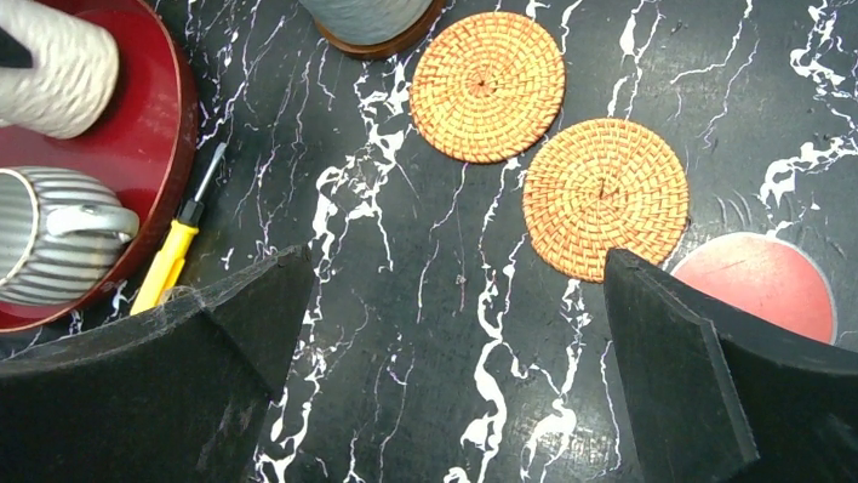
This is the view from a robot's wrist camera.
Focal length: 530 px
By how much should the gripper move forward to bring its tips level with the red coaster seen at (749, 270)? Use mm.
69 mm
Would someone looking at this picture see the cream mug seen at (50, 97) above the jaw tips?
yes
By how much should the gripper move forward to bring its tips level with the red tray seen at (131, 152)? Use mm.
231 mm
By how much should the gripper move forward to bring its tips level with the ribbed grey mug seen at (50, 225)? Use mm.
127 mm
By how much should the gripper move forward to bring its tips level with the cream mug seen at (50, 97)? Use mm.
240 mm
